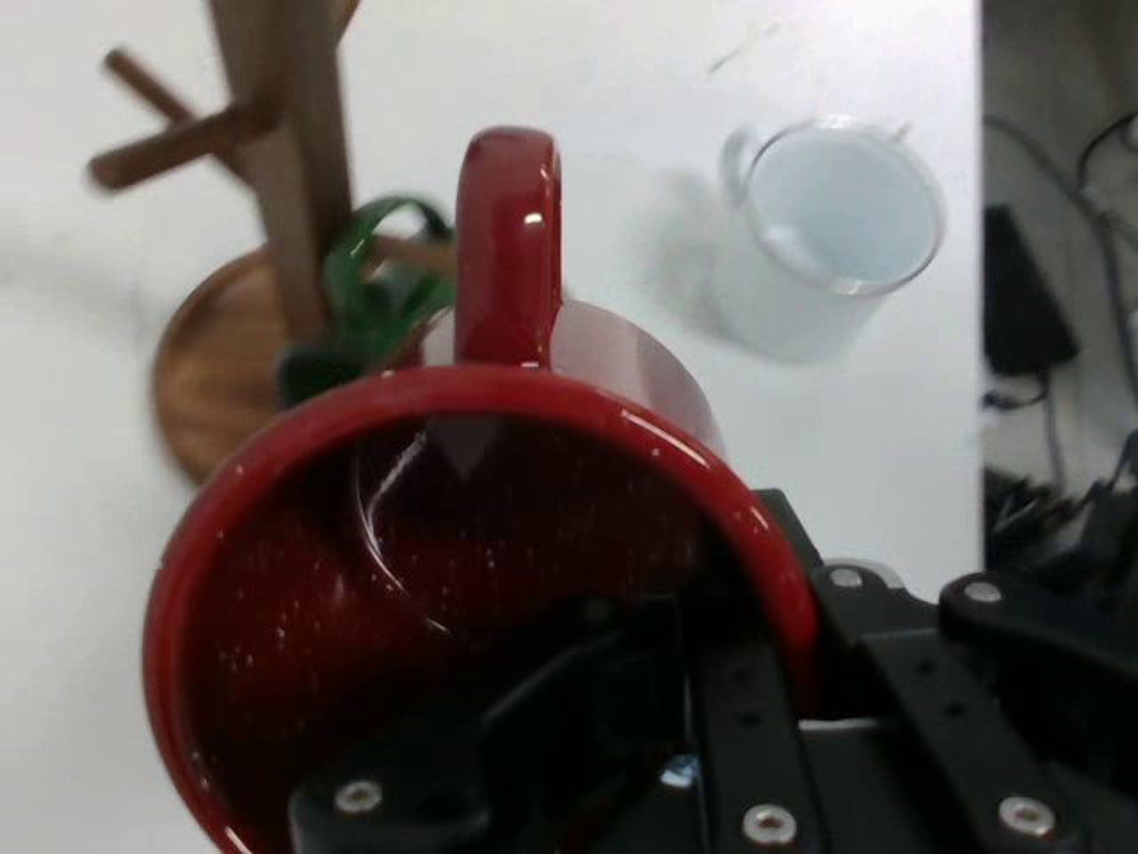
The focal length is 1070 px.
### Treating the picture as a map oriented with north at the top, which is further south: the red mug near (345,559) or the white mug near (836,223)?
the red mug

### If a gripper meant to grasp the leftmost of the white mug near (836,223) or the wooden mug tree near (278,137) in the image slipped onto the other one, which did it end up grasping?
the white mug

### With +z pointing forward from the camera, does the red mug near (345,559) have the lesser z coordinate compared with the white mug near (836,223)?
yes

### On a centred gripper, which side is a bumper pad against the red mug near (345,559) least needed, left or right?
right

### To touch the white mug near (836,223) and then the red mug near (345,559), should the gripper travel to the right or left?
left

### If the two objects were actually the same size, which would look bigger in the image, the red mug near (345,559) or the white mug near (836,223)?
the red mug

